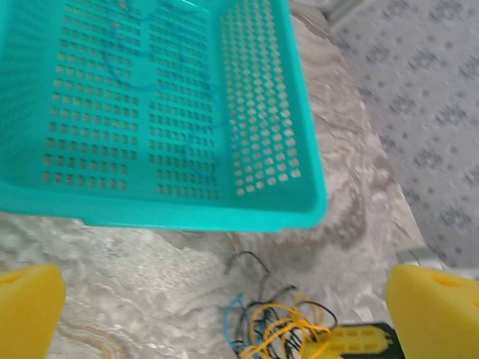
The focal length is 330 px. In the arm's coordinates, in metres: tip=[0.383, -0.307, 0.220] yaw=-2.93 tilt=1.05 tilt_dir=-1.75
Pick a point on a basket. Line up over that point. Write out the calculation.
Basket: at (273, 111)
Spot straight below the gripper: (76, 311)
Gap right in the picture: about 0.139 m
Gap up in the picture: about 0.189 m
Picture right, in the arm's axes = (cos(yaw), sin(yaw)) = (cos(-2.93), sin(-2.93)) = (-0.978, -0.210)
Picture up, in the arm's axes = (-sin(yaw), cos(yaw)) = (0.210, -0.978)
Move = gap right * picture right + gap up * picture up = 0.139 * (-0.978, -0.210) + 0.189 * (0.210, -0.978) = (-0.096, -0.214) m
Target = tip + move = (0.383, -0.307) + (-0.096, -0.214) = (0.287, -0.521) m
Distance to move = sqrt((-0.096)^2 + (-0.214)^2) = 0.235 m
Lined up before moving (within 0.02 m)? 0.235 >= 0.02, so no
